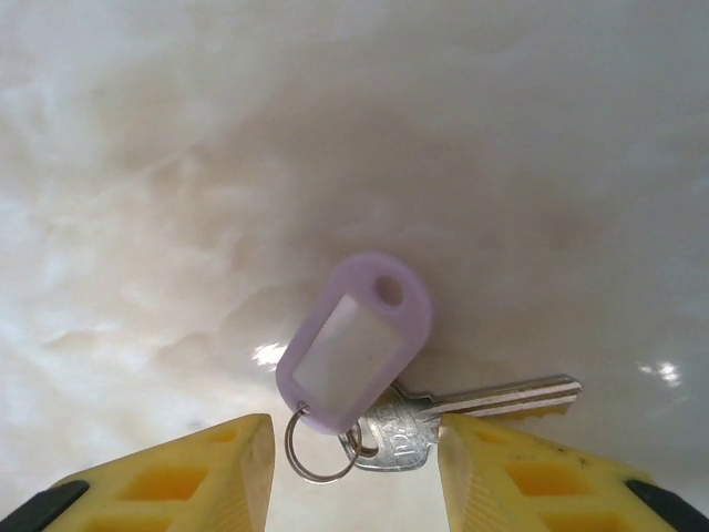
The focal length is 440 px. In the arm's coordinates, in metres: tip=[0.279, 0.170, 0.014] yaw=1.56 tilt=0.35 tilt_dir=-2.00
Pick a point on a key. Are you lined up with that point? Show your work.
Key: at (402, 420)
Where the gripper would land: (361, 428)
Offset right in the picture: about 0.008 m
Offset up in the picture: about 0.001 m
Picture right, in the arm's axes = (cos(yaw), sin(yaw)) = (cos(1.56), sin(1.56)) = (0.011, 1.000)
Picture up, in the arm's axes = (-sin(yaw), cos(yaw)) = (-1.000, 0.011)
Move = offset right * picture right + offset up * picture up = 0.008 * (0.011, 1.000) + 0.001 * (-1.000, 0.011) = (-0.001, 0.008) m
Goal = tip + move = (0.279, 0.170) + (-0.001, 0.008) = (0.278, 0.178) m
Length of the move = sqrt((-0.001)^2 + 0.008^2) = 0.008 m
Lined up (within 0.02 m)? 0.008 < 0.02, so yes
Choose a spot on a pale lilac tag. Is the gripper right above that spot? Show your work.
Pale lilac tag: at (368, 326)
Where the gripper would land: (361, 428)
Offset right in the picture: about 0.001 m
Offset up in the picture: about 0.024 m
Picture right, in the arm's axes = (cos(yaw), sin(yaw)) = (cos(1.56), sin(1.56)) = (0.011, 1.000)
Picture up, in the arm's axes = (-sin(yaw), cos(yaw)) = (-1.000, 0.011)
Move = offset right * picture right + offset up * picture up = 0.001 * (0.011, 1.000) + 0.024 * (-1.000, 0.011) = (-0.024, 0.001) m
Goal = tip + move = (0.279, 0.170) + (-0.024, 0.001) = (0.255, 0.171) m
Length of the move = sqrt((-0.024)^2 + 0.001^2) = 0.024 m
Lined up (within 0.02 m)? 0.024 >= 0.02, so no
